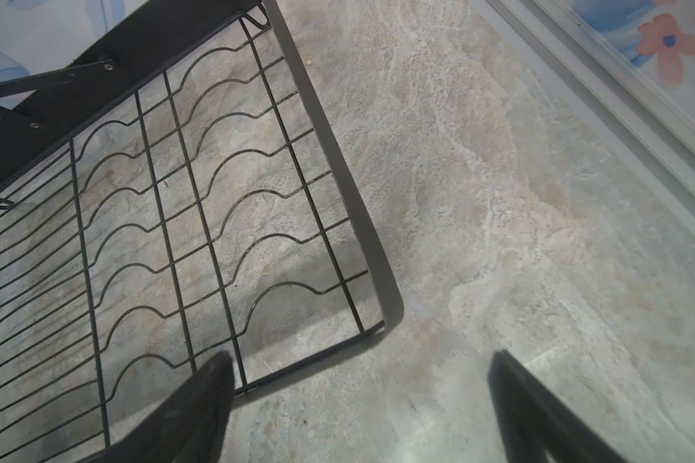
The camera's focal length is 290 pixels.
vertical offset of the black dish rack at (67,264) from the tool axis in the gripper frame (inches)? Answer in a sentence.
It's 3.8 inches down.
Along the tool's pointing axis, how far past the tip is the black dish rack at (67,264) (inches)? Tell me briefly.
About 7.0 inches, forward only.
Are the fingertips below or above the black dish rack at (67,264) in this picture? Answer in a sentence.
In the picture, the fingertips are below the black dish rack at (67,264).
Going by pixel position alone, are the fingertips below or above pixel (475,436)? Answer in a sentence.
The fingertips appear above pixel (475,436) in the photo.
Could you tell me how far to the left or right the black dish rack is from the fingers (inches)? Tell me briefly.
Estimate: 11.5 inches to the left.
